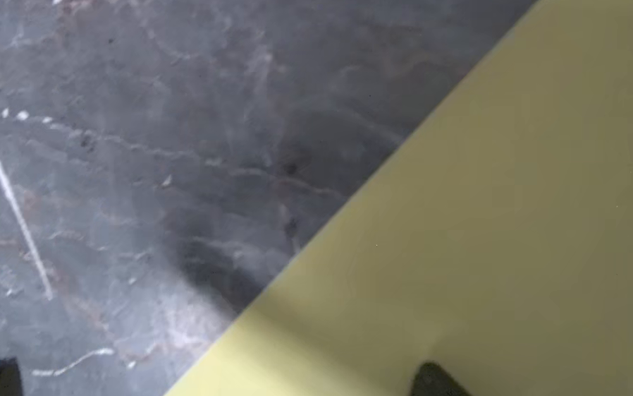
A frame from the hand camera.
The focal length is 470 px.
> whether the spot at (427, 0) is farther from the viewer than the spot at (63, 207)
no
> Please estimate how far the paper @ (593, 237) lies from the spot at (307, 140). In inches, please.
~2.1 inches
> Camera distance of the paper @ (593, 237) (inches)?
~3.9 inches
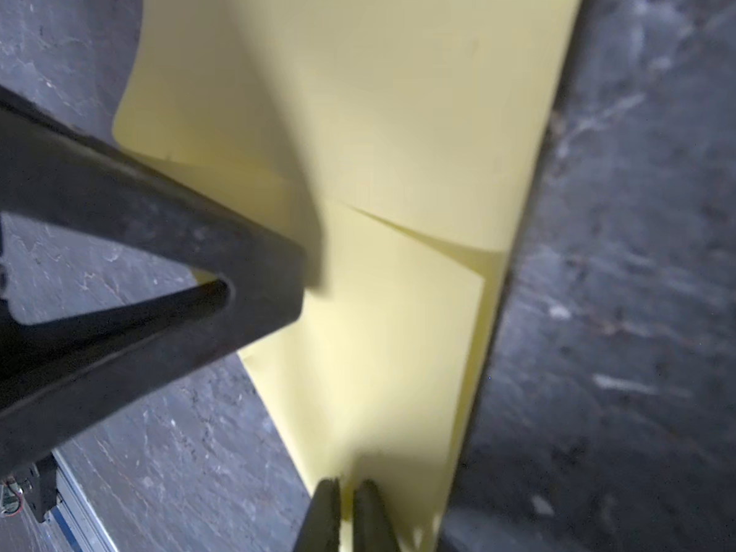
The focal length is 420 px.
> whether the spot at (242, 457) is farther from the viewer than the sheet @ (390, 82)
yes
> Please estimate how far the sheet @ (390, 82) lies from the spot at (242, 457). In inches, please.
~4.2 inches
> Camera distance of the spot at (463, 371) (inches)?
~2.9 inches
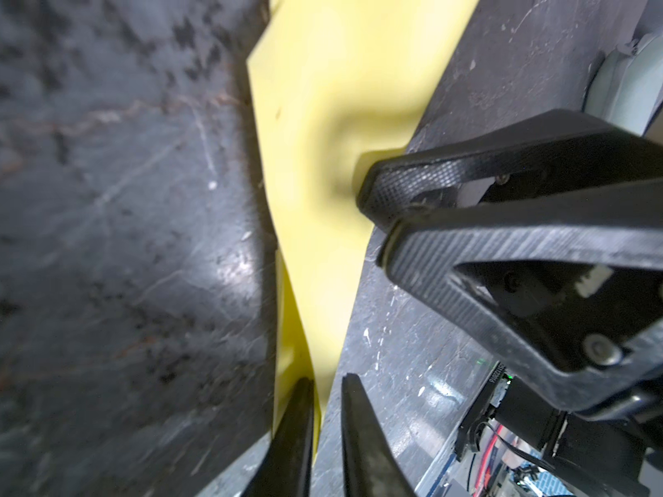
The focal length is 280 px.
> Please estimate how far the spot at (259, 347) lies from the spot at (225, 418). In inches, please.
~0.8 inches
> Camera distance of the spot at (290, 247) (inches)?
~2.9 inches
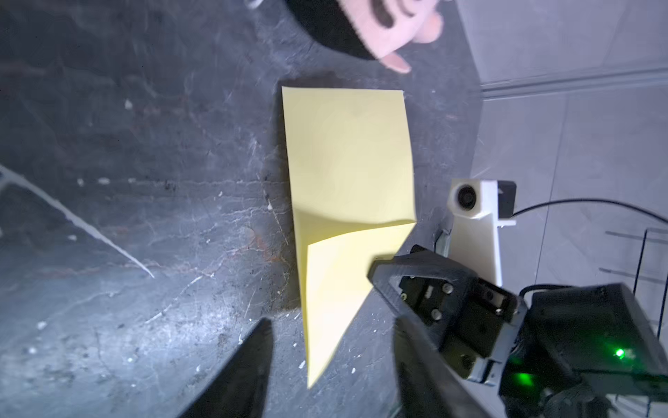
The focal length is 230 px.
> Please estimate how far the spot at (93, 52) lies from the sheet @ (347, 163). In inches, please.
~5.2 inches
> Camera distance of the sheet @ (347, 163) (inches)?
~6.2 inches
